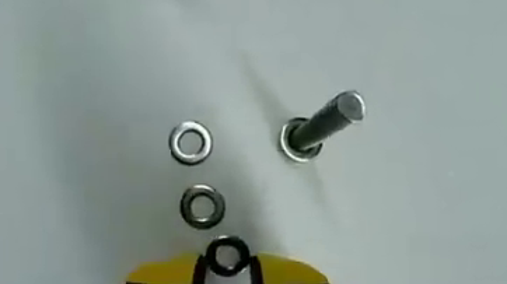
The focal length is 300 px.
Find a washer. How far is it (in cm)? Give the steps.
Pixel: (188, 128)
Edges: (175, 128), (205, 158)
Size in the image = sqrt((205 - 175)^2 + (158 - 128)^2) = 42 px
True size ≈ 1.9 cm
Distance from the camera = focal length * true size / size in the image = 300 * 1.9 / 42 = 13.6 cm
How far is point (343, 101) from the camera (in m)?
0.07
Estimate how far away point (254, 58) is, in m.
0.14
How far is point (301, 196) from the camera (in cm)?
12.8
